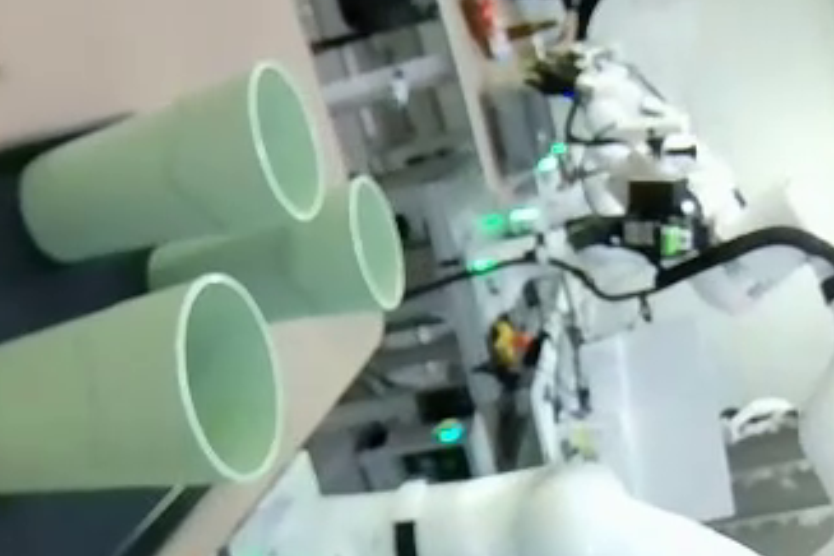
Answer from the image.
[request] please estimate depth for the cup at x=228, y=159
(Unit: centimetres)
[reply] Approximately 45.3 cm
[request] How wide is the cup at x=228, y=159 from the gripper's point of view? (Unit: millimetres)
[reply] Approximately 69 mm
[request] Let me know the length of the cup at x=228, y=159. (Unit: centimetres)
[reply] Approximately 17.2 cm
